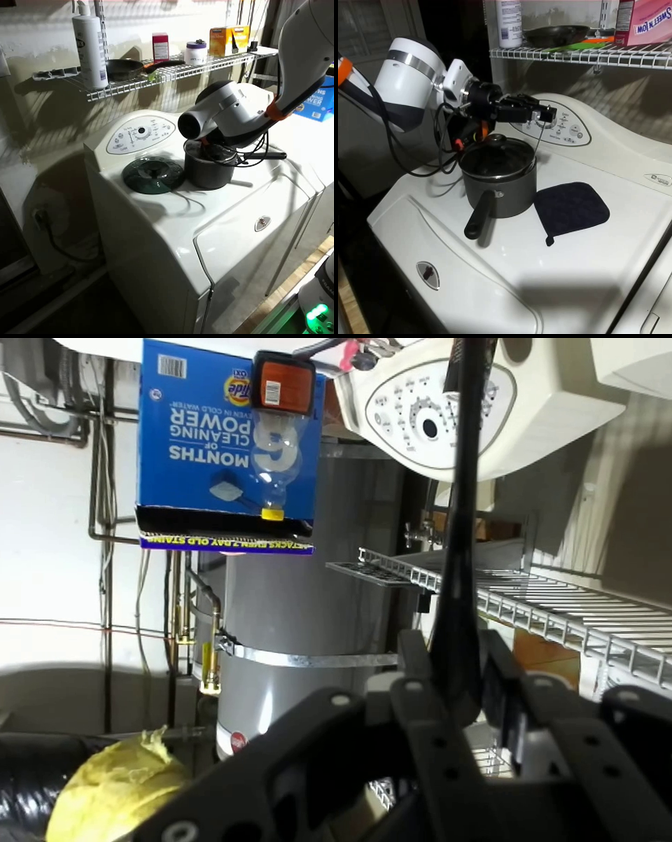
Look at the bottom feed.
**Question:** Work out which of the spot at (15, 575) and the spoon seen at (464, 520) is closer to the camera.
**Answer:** The spoon seen at (464, 520)

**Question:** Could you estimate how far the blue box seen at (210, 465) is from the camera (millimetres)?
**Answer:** 802 millimetres

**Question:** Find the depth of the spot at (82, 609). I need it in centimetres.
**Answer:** 190.4 centimetres

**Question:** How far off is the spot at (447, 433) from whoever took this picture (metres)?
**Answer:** 0.631 metres

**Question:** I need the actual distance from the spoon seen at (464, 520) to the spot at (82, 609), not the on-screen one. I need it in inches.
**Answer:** 78.8 inches

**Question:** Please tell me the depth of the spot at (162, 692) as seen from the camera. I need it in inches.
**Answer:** 78.5 inches

